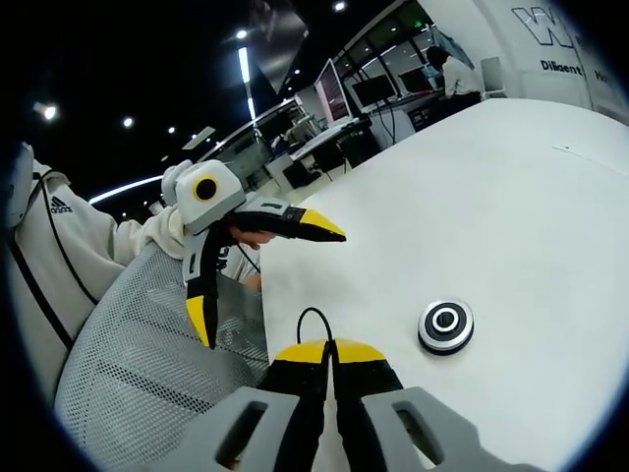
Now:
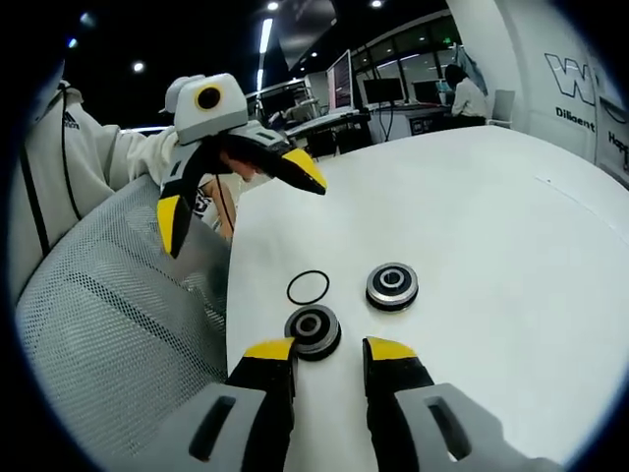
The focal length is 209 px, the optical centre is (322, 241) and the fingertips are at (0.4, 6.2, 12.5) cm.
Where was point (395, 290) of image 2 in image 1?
[451, 333]
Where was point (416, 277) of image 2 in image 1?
[470, 311]
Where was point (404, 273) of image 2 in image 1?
[457, 311]
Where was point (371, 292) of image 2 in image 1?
[424, 338]
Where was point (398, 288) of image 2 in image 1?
[454, 330]
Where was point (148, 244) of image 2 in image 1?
[172, 309]
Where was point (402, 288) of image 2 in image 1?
[458, 329]
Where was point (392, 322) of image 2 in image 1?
[450, 363]
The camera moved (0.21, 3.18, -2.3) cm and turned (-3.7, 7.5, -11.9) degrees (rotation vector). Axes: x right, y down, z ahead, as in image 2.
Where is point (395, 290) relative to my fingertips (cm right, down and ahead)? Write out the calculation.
In image 1: (451, 333)
Lens distortion: too large to triangulate
Depth by eye ≈ 14.7 cm
Right of the camera ≈ 5.5 cm
Down from the camera ≈ 3.7 cm
Offset = (right, down, depth) - fingertips = (5.5, 3.7, 14.7) - (0.4, 6.2, 12.5) = (5.1, -2.5, 2.2) cm
Would closing now pinch that exact spot? no
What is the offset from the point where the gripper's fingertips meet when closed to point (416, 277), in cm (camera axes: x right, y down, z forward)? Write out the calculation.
In image 1: (470, 311)
Lens distortion: too large to triangulate
Depth by eye ≈ 14.9 cm
Right of the camera ≈ 7.3 cm
Down from the camera ≈ 2.8 cm
Offset = (right, down, depth) - fingertips = (7.3, 2.8, 14.9) - (0.4, 6.2, 12.5) = (6.9, -3.4, 2.4) cm
Would closing now pinch that exact spot? no
